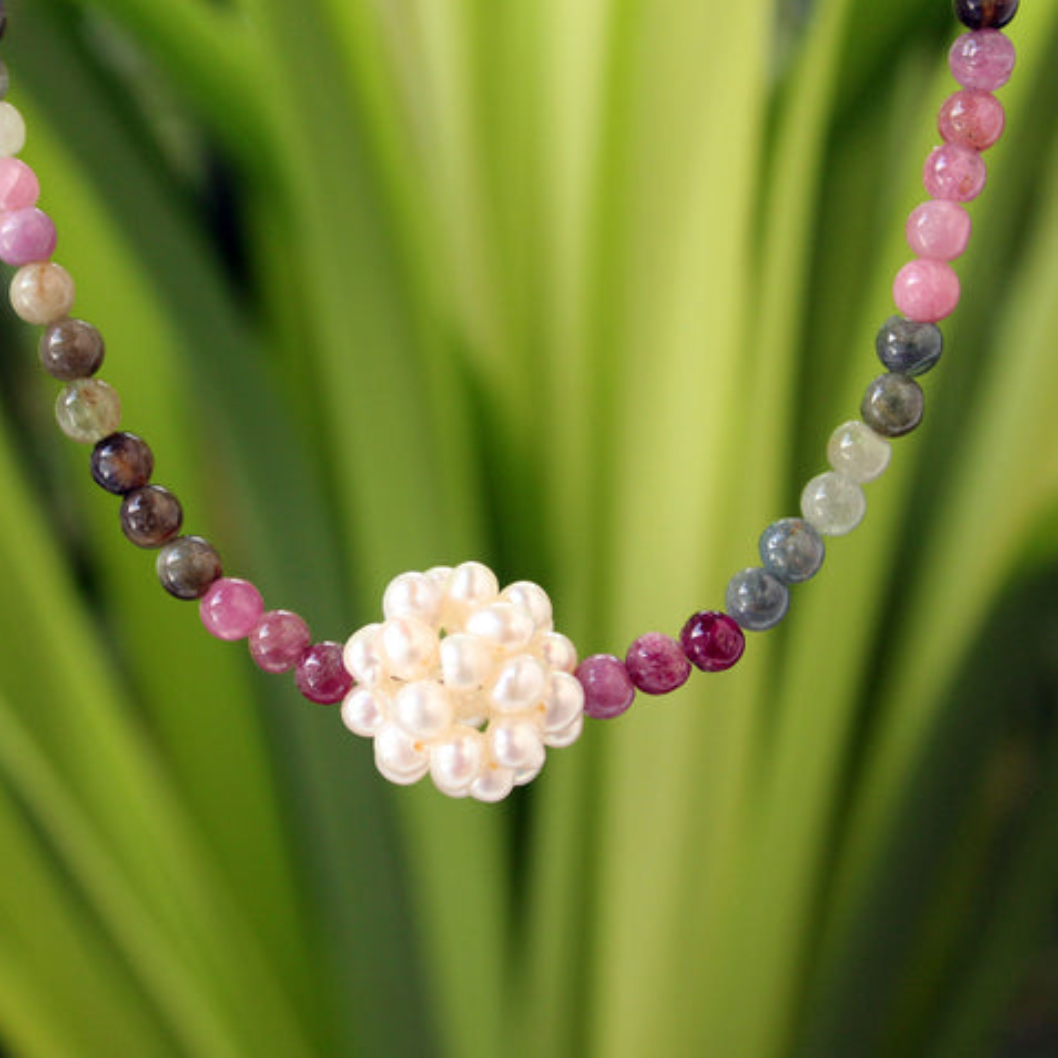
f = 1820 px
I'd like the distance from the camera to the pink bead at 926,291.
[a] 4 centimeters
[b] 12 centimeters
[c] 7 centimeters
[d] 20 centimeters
b
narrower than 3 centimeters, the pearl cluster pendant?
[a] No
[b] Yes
b
